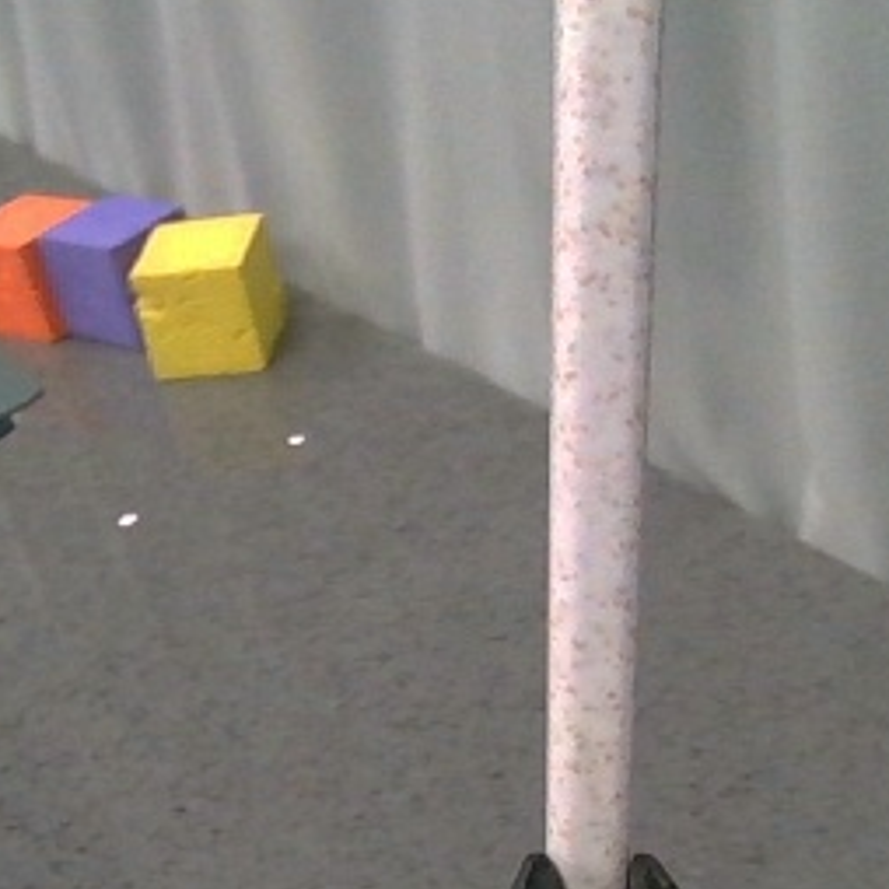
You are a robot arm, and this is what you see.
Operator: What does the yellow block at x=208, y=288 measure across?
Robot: about 77 millimetres
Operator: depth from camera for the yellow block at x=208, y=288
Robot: about 704 millimetres
